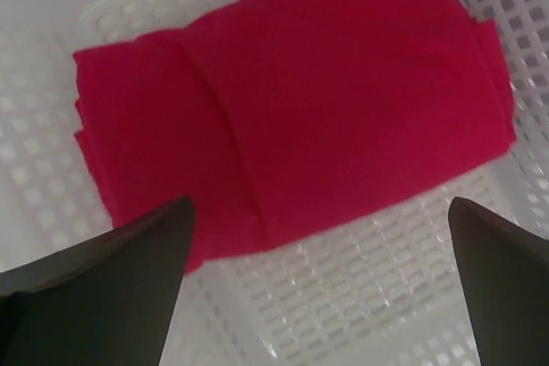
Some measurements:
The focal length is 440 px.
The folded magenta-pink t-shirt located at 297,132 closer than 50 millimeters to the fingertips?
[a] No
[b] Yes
[a] No
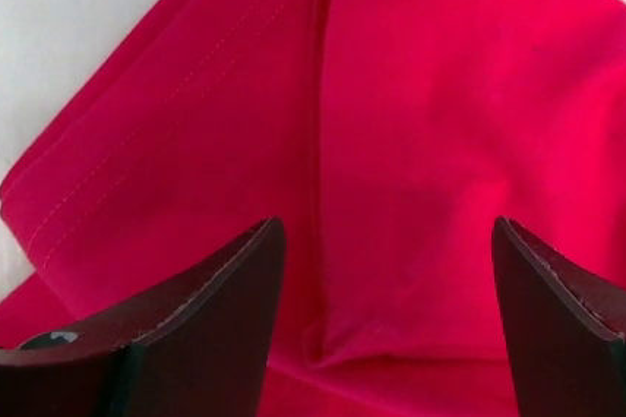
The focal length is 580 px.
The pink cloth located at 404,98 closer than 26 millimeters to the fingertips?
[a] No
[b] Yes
[a] No
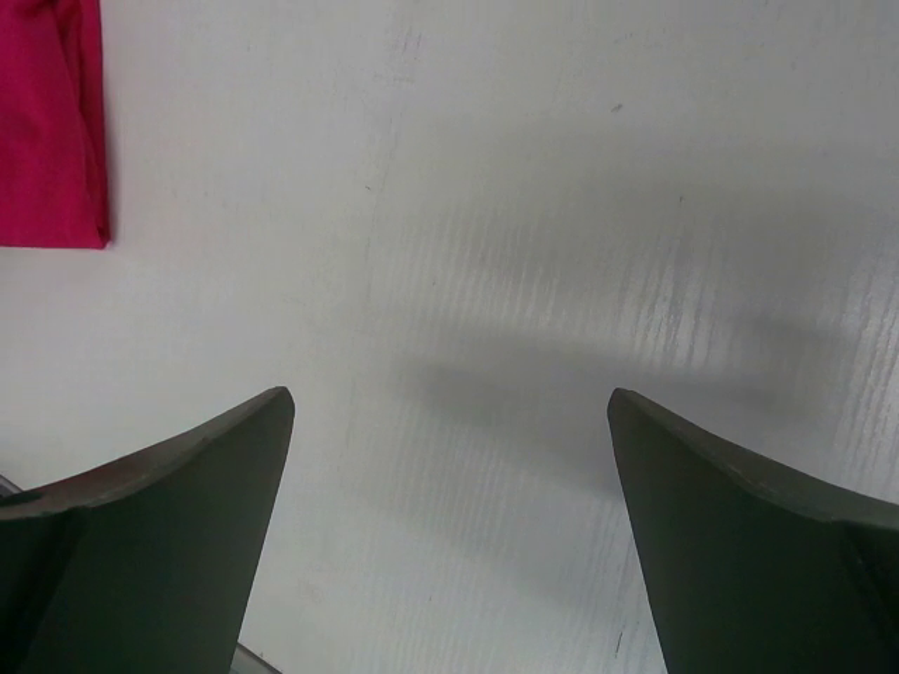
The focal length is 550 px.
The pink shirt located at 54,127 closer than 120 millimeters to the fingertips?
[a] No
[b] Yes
[a] No
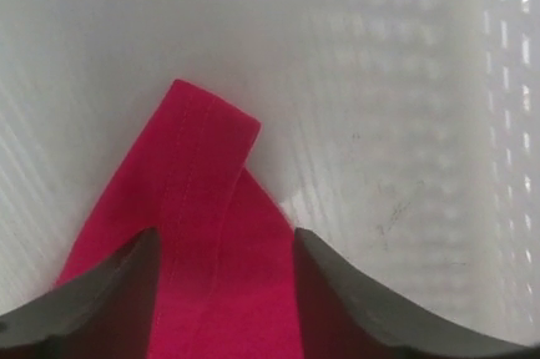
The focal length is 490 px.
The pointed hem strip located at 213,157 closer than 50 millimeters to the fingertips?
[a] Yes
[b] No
[a] Yes
